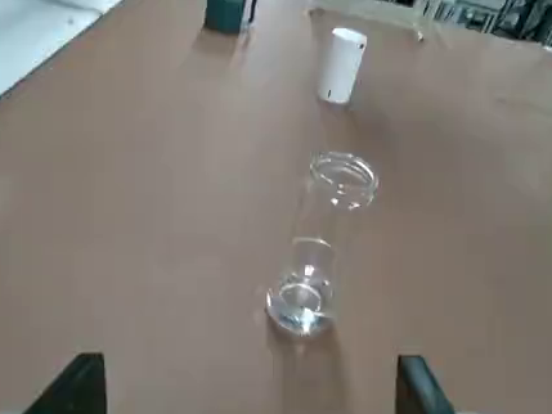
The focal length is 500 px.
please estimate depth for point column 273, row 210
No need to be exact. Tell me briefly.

57 cm from the camera.

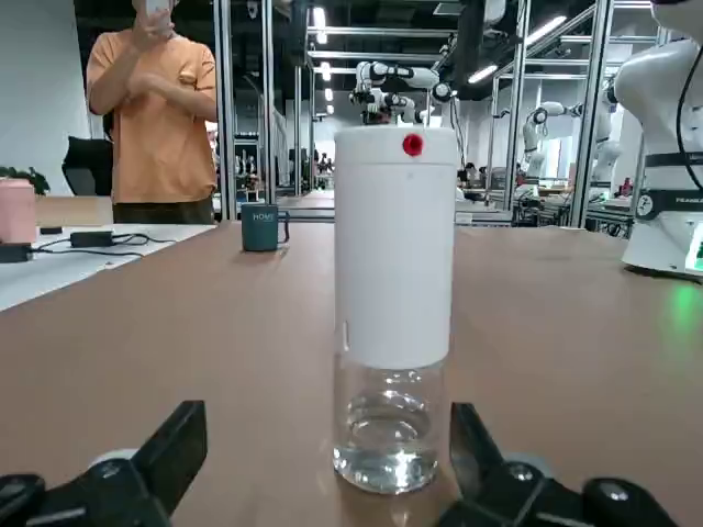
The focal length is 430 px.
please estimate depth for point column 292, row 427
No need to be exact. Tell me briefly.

28 cm from the camera.

